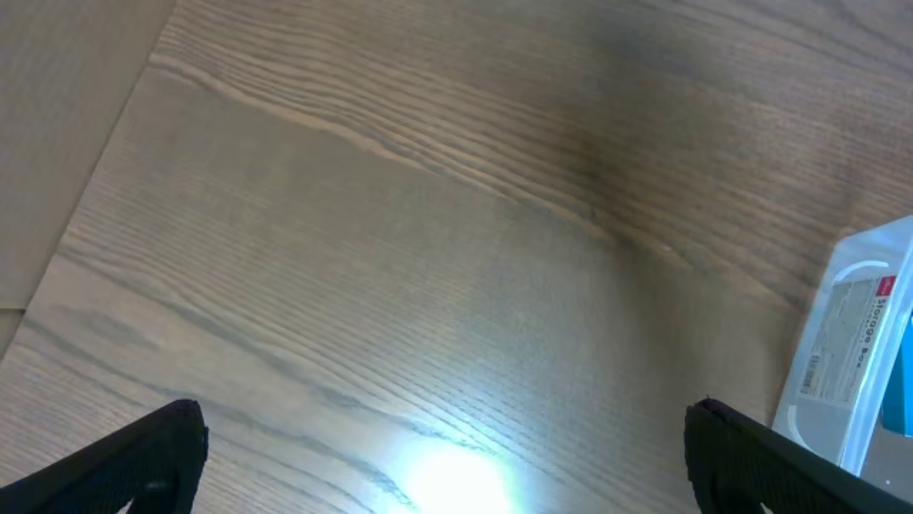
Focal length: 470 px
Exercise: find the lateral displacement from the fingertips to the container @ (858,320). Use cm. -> 24.8 to the right
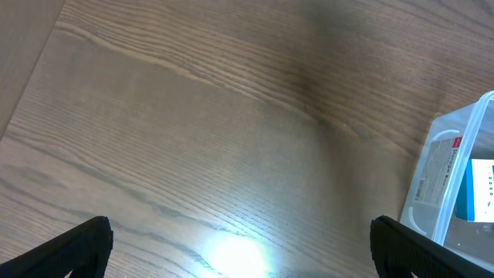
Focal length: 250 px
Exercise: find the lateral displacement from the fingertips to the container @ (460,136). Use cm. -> 24.4 to the right
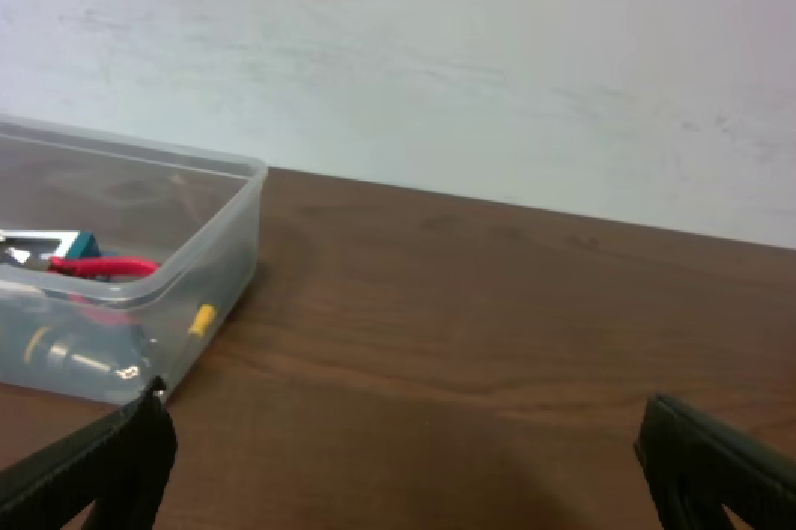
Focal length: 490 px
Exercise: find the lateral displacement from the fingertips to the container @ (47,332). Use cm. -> 18.5 to the left
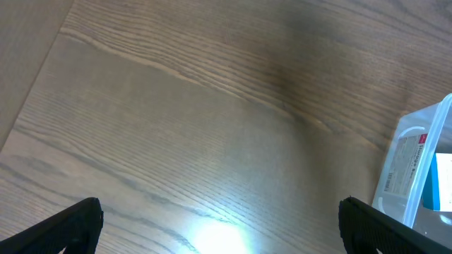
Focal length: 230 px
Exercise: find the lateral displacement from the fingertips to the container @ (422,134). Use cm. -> 25.2 to the right
